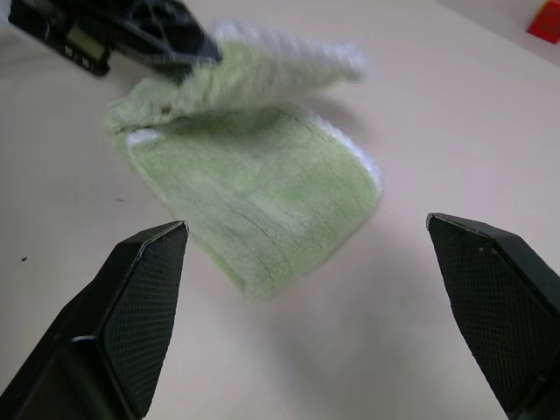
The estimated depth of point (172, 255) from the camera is 8.9 cm.
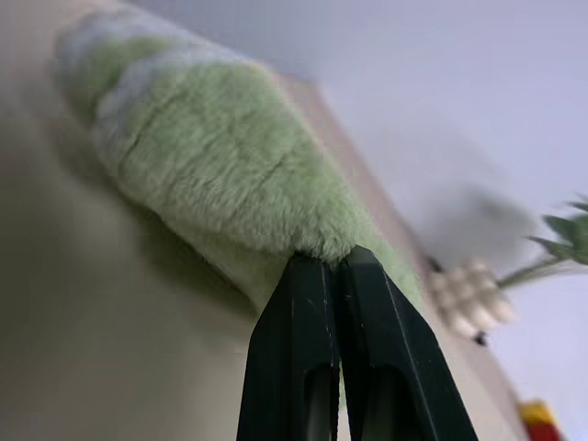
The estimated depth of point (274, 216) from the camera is 8.3 cm.
